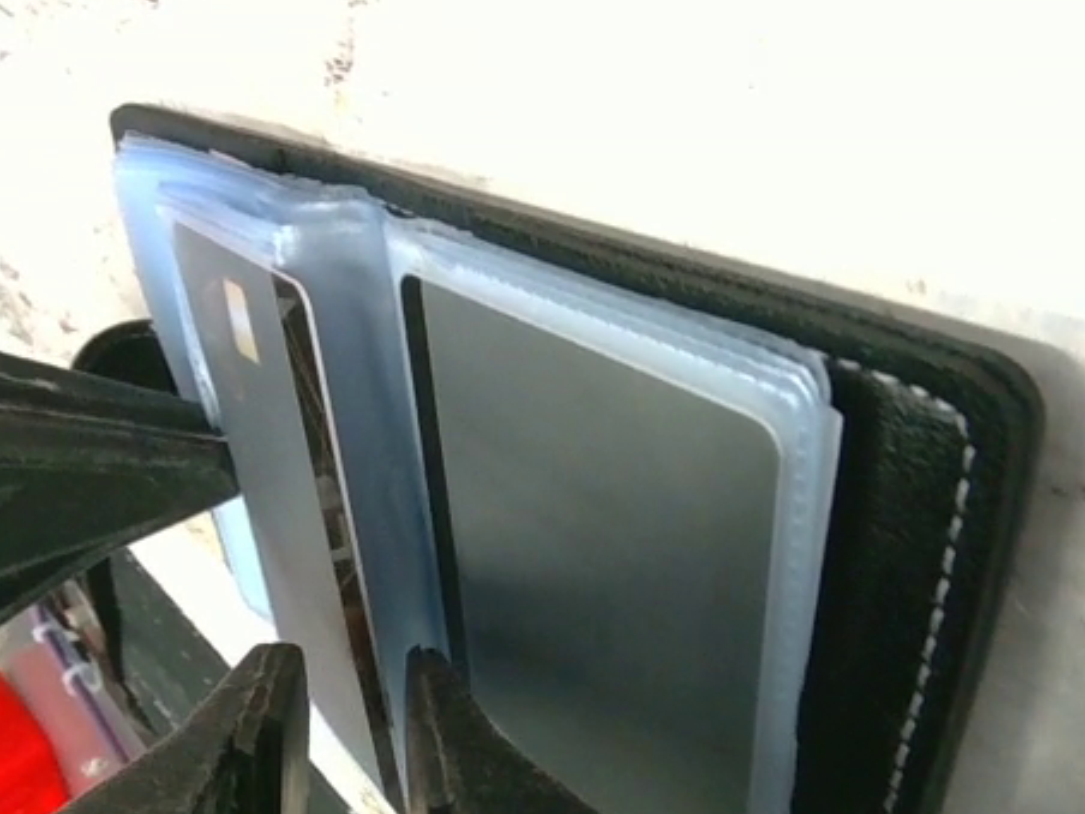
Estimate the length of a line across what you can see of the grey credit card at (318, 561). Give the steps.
Real size ≈ 8.8 cm
Edge pixels: (231, 253), (386, 796)
Apparent size = sqrt((386 - 231)^2 + (796 - 253)^2) = 565 px
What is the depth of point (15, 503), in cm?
16.7
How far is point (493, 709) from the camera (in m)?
0.15
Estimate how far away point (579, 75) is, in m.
0.10
